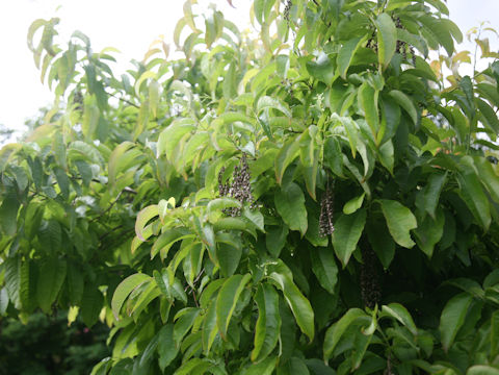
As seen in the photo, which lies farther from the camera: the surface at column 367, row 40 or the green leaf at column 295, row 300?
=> The surface at column 367, row 40.
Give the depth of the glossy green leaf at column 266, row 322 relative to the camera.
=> Looks like 1093 mm.
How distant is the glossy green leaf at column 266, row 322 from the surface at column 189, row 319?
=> Straight line: 191 mm.
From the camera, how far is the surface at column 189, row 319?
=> Depth: 1235 mm.
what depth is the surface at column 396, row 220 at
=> I'd estimate 1148 mm.
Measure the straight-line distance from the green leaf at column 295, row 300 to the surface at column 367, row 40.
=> They're about 484 mm apart.
